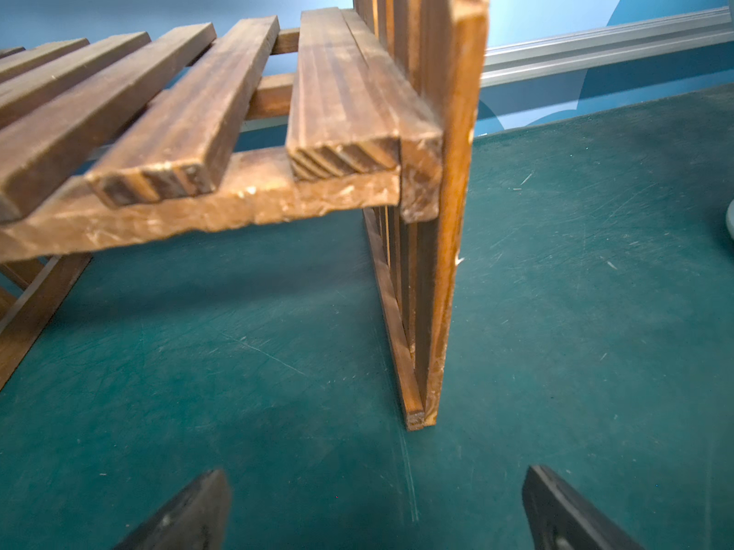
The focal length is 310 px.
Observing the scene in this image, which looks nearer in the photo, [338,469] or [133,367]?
[338,469]

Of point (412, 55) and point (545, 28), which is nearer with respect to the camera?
point (412, 55)

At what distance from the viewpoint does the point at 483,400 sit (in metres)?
0.167

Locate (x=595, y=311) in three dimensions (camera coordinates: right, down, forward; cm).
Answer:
(15.5, 2.4, 20.1)

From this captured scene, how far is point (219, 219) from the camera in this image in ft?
0.237

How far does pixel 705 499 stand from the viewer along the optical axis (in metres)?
0.129

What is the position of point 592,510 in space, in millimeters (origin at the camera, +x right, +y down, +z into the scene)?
(52, 51, 66)

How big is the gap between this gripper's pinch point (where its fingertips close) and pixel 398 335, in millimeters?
91

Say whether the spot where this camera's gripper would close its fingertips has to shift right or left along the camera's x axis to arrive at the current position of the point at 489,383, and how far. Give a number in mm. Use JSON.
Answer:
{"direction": "right", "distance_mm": 68}

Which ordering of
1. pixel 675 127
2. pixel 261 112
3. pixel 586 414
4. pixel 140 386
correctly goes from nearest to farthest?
pixel 261 112
pixel 586 414
pixel 140 386
pixel 675 127

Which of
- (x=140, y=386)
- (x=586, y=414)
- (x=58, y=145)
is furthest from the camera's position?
(x=140, y=386)

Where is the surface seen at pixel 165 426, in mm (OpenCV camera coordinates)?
(-114, 81, 176)

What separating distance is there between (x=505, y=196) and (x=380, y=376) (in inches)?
8.38

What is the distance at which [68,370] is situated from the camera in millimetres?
209

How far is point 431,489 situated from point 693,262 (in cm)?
25.3

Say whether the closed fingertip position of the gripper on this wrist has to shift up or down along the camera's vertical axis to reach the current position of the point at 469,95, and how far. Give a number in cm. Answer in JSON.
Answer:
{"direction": "up", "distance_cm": 8.8}

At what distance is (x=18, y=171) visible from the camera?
0.068 m

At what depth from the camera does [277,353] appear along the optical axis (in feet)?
0.661

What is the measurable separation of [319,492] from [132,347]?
0.535 feet

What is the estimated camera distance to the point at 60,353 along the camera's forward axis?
0.719 ft

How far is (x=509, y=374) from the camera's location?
177 millimetres

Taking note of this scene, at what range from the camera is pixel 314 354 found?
0.650ft

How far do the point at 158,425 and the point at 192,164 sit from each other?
17.1cm

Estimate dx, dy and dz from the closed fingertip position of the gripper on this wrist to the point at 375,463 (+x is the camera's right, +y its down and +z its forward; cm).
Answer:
(0.1, 3.4, 5.9)

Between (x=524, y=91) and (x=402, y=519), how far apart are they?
1.515 ft

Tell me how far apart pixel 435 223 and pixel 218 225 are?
2.09 inches

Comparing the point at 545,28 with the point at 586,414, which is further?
the point at 545,28
